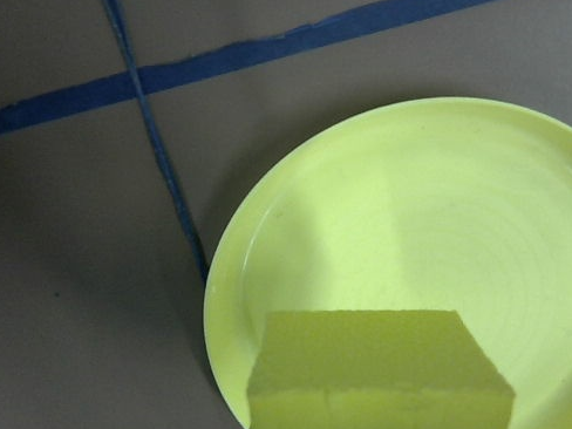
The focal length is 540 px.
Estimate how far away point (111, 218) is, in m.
0.231
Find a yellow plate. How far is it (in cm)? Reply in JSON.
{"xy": [533, 236], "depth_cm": 23.5}
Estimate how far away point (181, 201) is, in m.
0.229
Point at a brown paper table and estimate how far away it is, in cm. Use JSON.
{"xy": [55, 305], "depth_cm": 24.5}
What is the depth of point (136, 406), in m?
0.265
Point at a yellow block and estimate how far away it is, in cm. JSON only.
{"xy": [378, 415], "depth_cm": 11.1}
